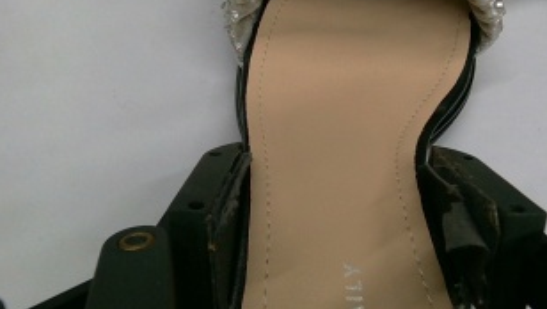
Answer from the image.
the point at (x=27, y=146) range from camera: 13.7 cm
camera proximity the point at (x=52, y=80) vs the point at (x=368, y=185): the point at (x=368, y=185)
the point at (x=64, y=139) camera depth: 13.8 cm
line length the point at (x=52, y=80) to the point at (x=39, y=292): 7.4 cm
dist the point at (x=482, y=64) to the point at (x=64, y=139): 16.2 cm
